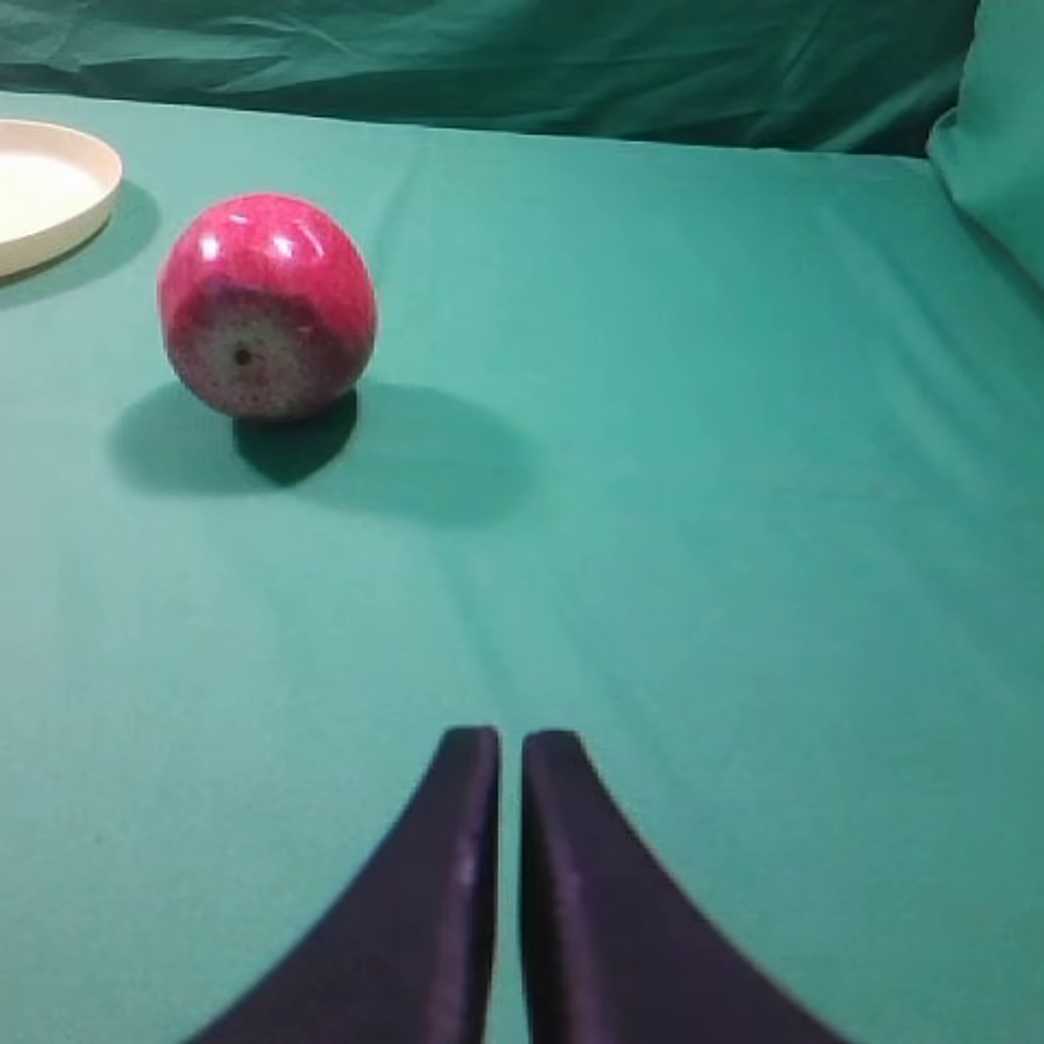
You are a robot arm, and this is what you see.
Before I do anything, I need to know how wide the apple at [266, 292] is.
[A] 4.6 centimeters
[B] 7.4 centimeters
B
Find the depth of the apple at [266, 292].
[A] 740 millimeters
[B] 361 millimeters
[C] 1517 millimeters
B
